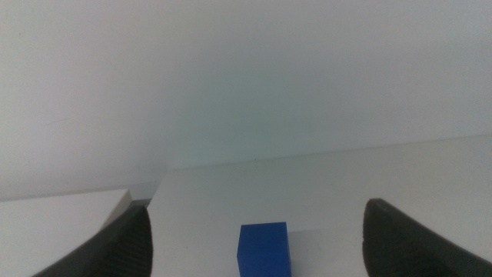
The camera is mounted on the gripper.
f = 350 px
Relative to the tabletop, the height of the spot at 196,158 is 1.7 cm.
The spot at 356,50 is 17.7 cm above the tabletop.
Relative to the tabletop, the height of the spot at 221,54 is 20.0 cm.
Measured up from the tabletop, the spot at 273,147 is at 2.3 cm.
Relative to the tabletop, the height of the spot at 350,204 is 0.0 cm.
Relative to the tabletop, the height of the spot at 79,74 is 20.0 cm.
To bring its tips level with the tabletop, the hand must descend 20.3 cm.
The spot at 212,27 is 24.4 cm above the tabletop.
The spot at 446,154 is 0.0 cm above the tabletop.
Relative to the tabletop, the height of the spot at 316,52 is 18.3 cm.
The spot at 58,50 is 24.2 cm above the tabletop.
